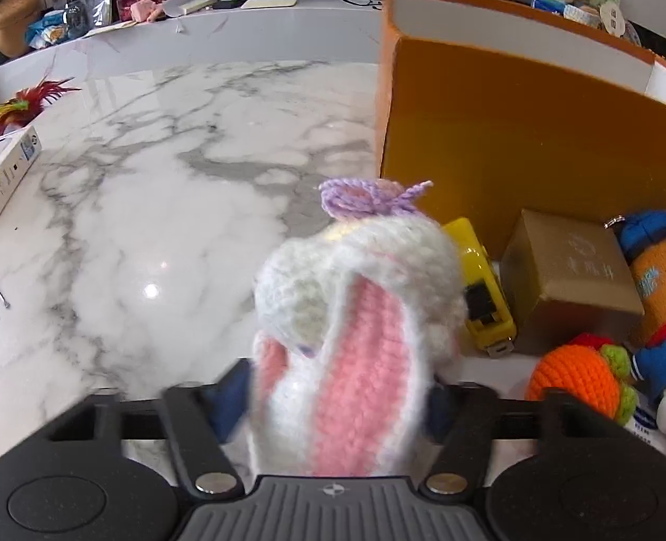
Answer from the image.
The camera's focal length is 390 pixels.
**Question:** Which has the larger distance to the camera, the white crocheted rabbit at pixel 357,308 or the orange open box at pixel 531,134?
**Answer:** the orange open box

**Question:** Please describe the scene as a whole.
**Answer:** A black gripper is positioned around a white crocheted toy with a purple bow on a white and grey marble-patterned surface. To the right stand a large orange box, a small brown box, a yellow object and some colorful crocheted items. Further assorted objects are visible along the far edge of the scene.

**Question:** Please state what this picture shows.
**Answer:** The picture shows a black gripper positioned at a white crocheted toy with pink-lined ears on a marble-patterned surface.

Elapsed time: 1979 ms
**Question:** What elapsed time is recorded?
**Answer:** 1979 ms

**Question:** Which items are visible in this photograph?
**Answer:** A crocheted toy with long pink-lined ears, an orange box, a small brown box, a yellow object, several colorful crocheted items and a black gripper are visible on or above a marble-patterned surface.

